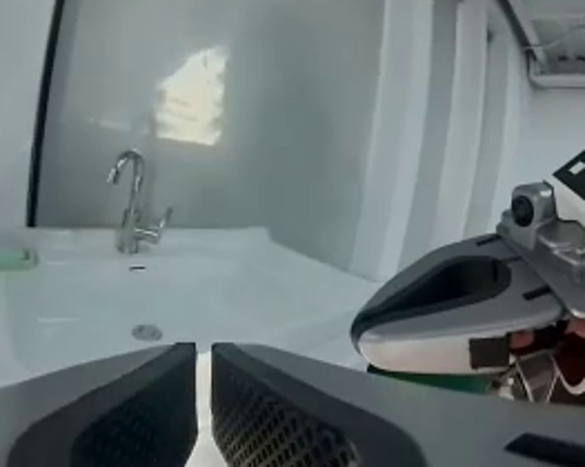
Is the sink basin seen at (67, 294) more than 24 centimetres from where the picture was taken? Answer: yes
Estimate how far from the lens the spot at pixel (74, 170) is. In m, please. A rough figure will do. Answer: It's 0.77 metres away.
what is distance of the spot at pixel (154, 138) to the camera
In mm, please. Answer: Roughly 911 millimetres.
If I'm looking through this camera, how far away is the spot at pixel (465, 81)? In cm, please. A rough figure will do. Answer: 236 centimetres from the camera.
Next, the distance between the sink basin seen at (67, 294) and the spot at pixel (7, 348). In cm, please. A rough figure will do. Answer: That's roughly 20 centimetres.
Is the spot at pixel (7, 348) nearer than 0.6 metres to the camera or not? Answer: yes
